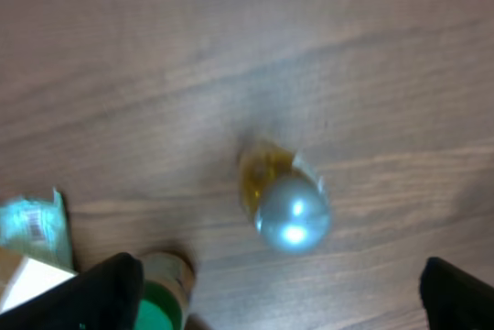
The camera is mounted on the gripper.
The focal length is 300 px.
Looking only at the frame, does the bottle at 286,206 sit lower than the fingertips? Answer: no
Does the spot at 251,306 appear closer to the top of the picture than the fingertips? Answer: no
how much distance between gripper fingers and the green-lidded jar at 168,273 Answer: approx 18.4 cm
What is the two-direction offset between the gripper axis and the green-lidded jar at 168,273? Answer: left 9.0 cm / down 11.6 cm
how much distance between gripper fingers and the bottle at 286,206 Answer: approx 3.1 cm
